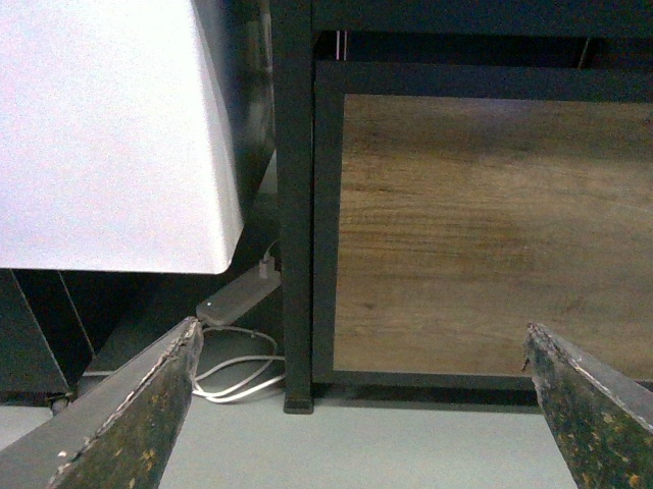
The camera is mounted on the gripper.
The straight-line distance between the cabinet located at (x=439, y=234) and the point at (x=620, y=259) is 21 centimeters.
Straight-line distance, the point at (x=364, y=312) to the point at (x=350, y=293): 4 centimeters.
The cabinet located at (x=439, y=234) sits 45 centimeters from the camera.
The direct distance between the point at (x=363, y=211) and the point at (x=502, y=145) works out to 15 centimeters.
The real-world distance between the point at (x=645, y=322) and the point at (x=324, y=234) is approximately 43 centimeters.
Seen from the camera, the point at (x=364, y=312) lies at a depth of 53 centimeters.
